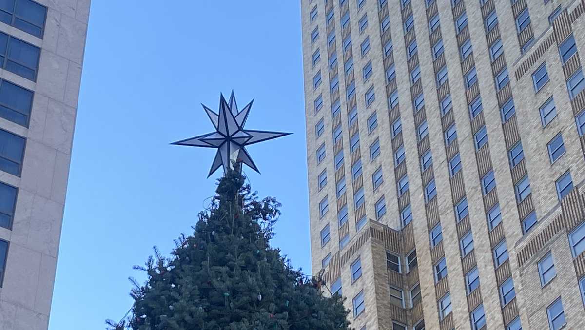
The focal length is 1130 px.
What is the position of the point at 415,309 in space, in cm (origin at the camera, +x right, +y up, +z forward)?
(790, -932, 7262)

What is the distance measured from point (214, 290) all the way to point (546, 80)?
1418 inches

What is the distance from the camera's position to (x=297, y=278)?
32188 millimetres

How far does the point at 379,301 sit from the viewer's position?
71.8m

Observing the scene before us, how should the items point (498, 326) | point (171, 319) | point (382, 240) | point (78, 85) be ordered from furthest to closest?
point (382, 240) → point (498, 326) → point (78, 85) → point (171, 319)

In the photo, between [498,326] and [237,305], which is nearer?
[237,305]

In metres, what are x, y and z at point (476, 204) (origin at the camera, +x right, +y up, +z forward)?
(11.24, -2.41, 68.88)

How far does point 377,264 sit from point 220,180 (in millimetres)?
39932

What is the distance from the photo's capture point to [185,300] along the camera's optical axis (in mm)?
28938

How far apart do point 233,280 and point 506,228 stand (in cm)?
3773

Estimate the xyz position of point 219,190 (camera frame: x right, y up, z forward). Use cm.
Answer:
(-227, -79, 3509)

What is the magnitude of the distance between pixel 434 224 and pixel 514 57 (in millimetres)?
11850

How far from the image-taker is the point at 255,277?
3022 centimetres

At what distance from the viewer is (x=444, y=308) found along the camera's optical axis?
68812 millimetres

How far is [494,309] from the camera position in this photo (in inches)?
2500

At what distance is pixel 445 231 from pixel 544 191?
11.3m

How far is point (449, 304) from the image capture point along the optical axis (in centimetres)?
6844

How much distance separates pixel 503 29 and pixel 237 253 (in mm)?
45769

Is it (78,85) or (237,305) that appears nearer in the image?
(237,305)

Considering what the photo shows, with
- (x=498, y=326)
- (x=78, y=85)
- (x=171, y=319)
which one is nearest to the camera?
(x=171, y=319)

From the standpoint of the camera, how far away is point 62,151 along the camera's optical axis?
46.9 m

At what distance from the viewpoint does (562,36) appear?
200 ft

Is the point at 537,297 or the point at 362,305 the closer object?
the point at 537,297
